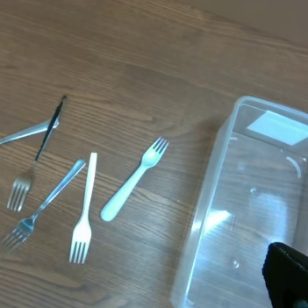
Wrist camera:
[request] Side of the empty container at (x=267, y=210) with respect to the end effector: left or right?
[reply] right
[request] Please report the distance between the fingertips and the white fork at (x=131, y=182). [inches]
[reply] 14.0
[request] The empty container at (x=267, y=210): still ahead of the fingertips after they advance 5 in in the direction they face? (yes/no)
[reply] Yes
